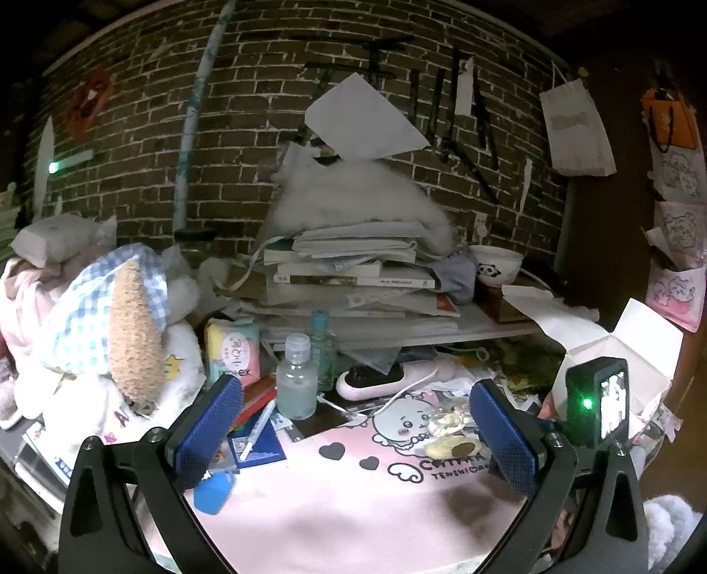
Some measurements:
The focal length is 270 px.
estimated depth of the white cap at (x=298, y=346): 11 in
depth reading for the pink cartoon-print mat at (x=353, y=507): 8 in
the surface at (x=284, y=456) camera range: 10 in
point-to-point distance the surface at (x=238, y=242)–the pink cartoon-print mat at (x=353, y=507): 26 in
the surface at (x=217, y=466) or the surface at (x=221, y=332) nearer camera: The surface at (x=217, y=466)
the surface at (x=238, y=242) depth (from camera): 26 in
